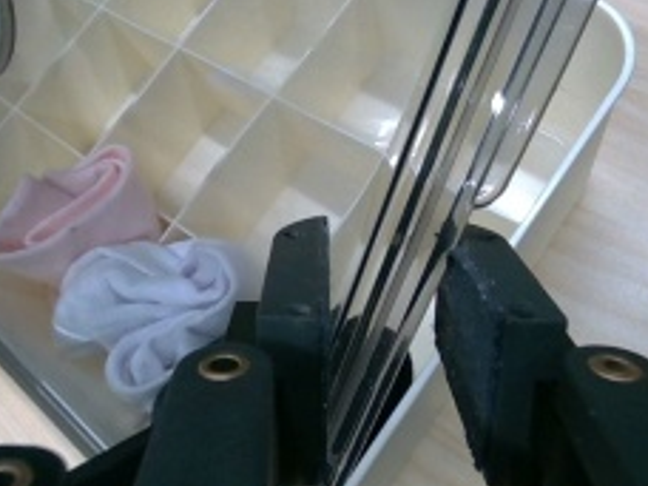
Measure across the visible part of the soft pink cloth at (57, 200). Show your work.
Real span ≈ 3.3 cm
Opposite edges: (45, 173), (81, 251)
Span in pixels = sqrt((81 - 45)^2 + (251 - 173)^2) = 86 px
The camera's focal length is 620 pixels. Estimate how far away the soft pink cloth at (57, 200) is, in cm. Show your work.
Distance = focal length * real span / span in pixels = 620 * 3.3 / 86 = 23.8 cm
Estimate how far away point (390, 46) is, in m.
0.277
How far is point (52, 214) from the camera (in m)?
0.223
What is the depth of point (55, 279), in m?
0.228
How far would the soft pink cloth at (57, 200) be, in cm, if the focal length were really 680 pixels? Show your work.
Distance = focal length * real span / span in pixels = 680 * 3.3 / 86 = 26.1 cm
